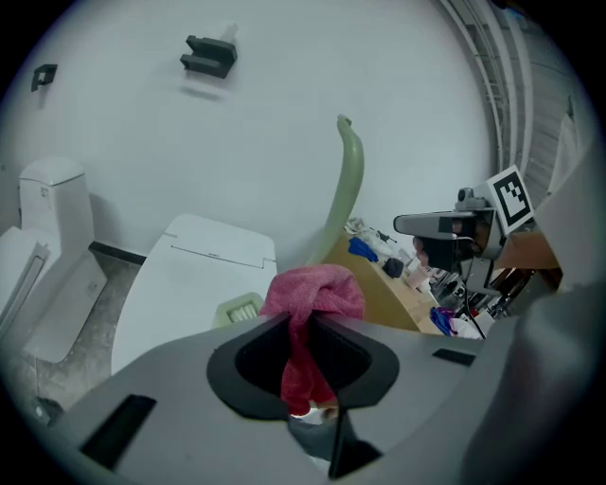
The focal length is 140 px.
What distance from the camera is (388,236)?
900 millimetres

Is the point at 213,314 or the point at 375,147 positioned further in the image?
the point at 375,147

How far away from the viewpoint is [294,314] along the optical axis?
0.347 ft

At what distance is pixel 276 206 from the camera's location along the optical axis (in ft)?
2.114

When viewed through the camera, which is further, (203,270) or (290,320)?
(203,270)

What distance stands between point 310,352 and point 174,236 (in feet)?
1.639

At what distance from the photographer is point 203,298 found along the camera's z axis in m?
0.298

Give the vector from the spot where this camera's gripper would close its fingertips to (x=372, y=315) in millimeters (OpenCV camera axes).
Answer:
(265, 223, 368)

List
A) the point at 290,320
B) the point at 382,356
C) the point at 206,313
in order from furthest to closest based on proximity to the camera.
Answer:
1. the point at 206,313
2. the point at 290,320
3. the point at 382,356

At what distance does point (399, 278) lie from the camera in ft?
2.137

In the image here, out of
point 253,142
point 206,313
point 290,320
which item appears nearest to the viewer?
point 290,320

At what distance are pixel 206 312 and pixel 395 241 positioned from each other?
1192 mm

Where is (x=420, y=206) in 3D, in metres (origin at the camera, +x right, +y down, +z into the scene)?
(0.914, -0.281, 0.885)

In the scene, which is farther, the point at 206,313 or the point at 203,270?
the point at 203,270

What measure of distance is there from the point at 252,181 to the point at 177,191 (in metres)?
0.330

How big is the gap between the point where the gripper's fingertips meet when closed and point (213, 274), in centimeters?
35.8

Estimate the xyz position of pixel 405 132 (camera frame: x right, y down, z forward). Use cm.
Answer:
(55.4, -59.2, 53.8)

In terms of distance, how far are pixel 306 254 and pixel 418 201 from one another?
90.9cm

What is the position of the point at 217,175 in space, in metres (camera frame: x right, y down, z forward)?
(-0.336, -0.273, 0.493)

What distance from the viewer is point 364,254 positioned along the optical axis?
1.919 feet

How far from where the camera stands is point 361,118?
18.85 inches

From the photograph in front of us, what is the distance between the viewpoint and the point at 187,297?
0.277 metres

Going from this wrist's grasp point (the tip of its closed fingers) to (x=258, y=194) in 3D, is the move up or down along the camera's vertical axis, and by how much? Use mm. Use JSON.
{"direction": "up", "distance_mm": 267}

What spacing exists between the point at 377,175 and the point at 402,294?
0.596 m

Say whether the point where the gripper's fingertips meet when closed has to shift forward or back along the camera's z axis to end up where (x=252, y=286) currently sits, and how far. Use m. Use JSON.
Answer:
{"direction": "forward", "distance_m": 0.291}

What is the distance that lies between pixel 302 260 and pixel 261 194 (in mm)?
471

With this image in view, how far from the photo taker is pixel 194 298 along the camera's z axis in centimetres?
28.7
